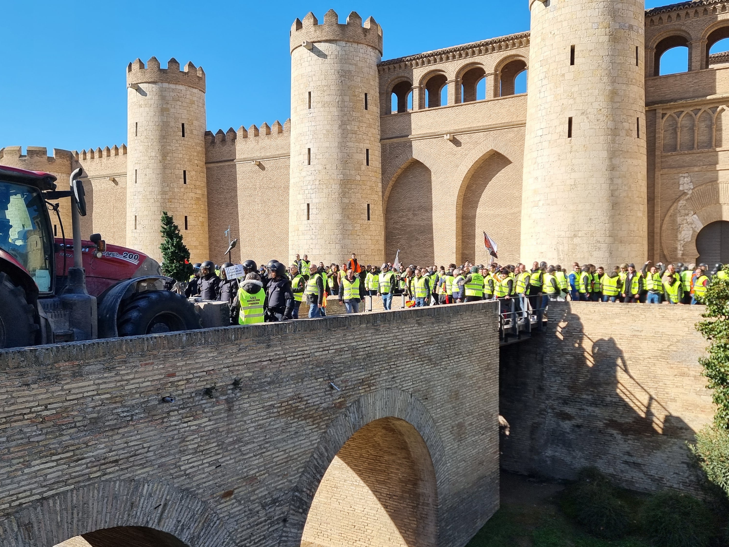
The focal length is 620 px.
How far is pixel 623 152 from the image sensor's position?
1896 centimetres

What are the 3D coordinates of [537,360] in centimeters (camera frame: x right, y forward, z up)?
(489, 1771, -246)

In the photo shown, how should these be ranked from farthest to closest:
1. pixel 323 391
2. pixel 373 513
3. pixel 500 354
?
pixel 500 354
pixel 373 513
pixel 323 391

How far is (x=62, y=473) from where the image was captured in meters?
5.84

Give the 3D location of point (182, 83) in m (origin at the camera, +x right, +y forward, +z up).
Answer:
(-8.32, 28.38, 8.66)

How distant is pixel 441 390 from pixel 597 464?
6.82 metres

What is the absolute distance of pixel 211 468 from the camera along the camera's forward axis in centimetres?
736

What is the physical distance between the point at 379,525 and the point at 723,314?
9.00 meters

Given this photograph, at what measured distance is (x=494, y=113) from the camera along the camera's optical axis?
899 inches

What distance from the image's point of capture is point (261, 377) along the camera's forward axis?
26.6 ft

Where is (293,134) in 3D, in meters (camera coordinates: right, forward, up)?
(-2.80, 24.57, 5.48)

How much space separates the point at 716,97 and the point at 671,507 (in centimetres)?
1251

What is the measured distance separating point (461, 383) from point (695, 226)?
36.9 ft

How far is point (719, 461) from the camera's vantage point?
14.5 meters

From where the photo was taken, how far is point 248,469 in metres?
7.87

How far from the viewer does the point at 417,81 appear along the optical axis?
2449 centimetres

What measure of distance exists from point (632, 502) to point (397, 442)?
7.13 metres

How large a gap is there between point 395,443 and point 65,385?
26.1 feet

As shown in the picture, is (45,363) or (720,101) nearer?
(45,363)

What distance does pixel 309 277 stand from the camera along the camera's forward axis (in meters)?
15.5

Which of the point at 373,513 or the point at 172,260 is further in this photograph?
the point at 172,260

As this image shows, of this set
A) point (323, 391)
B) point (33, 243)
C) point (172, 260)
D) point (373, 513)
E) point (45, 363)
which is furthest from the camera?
point (172, 260)

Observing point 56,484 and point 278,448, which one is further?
point 278,448
